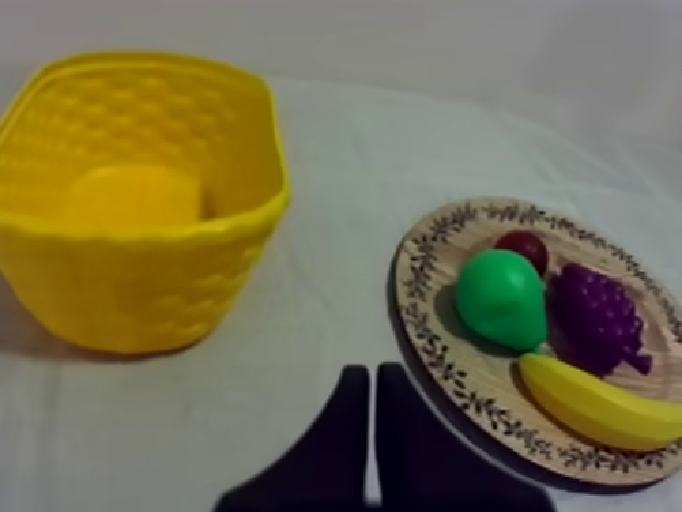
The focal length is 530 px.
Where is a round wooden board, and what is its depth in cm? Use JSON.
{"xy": [677, 357], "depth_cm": 43.3}
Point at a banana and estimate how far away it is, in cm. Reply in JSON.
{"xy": [601, 401], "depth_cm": 32.7}
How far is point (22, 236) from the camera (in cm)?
21.6
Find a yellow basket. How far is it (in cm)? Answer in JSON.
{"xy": [128, 191], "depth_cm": 41.8}
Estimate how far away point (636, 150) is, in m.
0.835
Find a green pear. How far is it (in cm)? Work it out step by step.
Location: (500, 300)
Endpoints: (500, 249), (500, 343)
Size in pixels = 343 − 249 = 94 px
Actual size ≈ 7.0 cm
Distance from the camera = focal length × actual size ÷ size in pixels = 530 × 7.0 ÷ 94 = 39.5 cm
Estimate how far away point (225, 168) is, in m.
0.430
